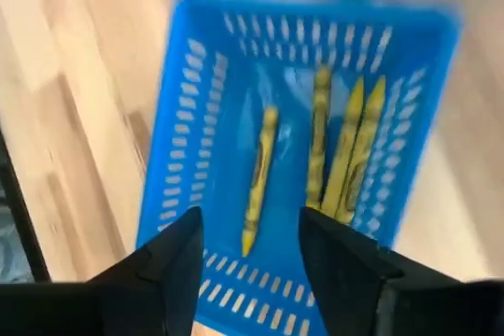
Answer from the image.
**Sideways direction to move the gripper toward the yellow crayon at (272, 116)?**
right

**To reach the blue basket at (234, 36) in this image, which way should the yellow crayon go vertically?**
up

